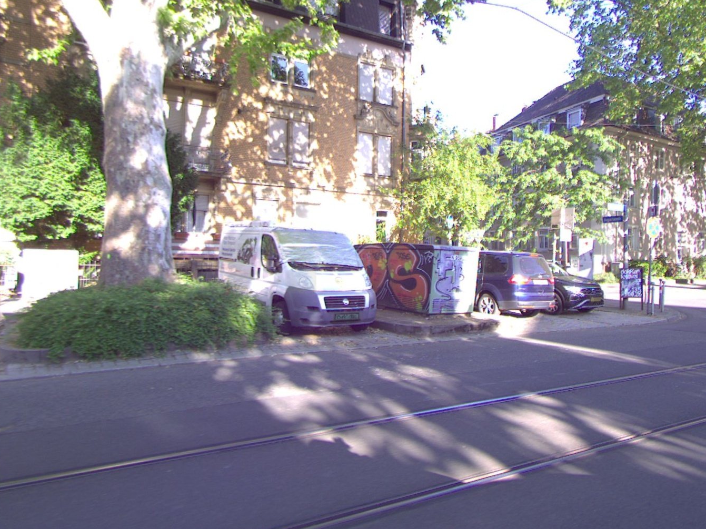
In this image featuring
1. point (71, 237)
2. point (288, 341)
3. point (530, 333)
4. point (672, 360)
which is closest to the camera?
point (672, 360)

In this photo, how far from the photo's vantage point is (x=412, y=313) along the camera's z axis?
37.9 ft

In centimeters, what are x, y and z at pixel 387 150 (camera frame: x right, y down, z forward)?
(175, -567, 2661)

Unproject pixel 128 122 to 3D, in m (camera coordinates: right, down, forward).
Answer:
(-4.08, -2.49, 9.36)

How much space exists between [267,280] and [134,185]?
10.2 feet

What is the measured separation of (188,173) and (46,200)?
4134 mm

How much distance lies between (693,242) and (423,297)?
132ft

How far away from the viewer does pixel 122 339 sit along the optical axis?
7.81 meters

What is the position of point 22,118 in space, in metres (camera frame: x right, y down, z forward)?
(-9.57, -4.07, 14.87)

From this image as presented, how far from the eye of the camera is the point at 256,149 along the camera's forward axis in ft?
74.9

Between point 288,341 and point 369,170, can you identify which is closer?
point 288,341

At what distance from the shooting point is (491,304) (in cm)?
1336

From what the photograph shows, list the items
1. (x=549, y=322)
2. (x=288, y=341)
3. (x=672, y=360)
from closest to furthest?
(x=672, y=360) < (x=288, y=341) < (x=549, y=322)

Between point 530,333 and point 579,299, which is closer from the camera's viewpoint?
point 530,333

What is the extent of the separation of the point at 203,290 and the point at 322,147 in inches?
665

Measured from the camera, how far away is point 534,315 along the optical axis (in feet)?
44.7

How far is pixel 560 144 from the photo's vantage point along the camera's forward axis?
30607mm

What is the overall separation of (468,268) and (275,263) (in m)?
4.55

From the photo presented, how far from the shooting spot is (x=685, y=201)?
41.4 meters

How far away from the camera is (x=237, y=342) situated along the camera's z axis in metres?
8.76

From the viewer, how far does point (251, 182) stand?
22.8 metres

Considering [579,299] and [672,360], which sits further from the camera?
[579,299]

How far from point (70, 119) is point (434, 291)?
12223 mm
